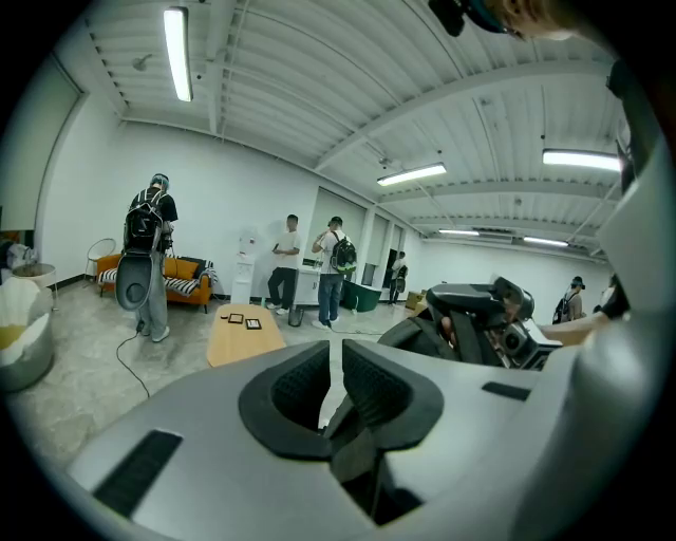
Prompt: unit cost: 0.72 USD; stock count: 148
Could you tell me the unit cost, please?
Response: 0.72 USD

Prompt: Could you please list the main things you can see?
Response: I can see several people, backpacks, a sofa, a wooden table, ceiling lights and a gripper.

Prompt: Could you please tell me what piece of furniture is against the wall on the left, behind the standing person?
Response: An orange sofa

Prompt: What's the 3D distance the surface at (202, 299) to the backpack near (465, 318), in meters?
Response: 2.38

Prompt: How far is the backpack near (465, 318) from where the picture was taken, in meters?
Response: 0.15

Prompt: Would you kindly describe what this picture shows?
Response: It is a wide fisheye view over a gripper into a white-walled room where several people are standing, some wearing backpacks.

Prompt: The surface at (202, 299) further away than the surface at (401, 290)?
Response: No.

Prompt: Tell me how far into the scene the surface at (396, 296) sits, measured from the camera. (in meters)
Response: 4.49

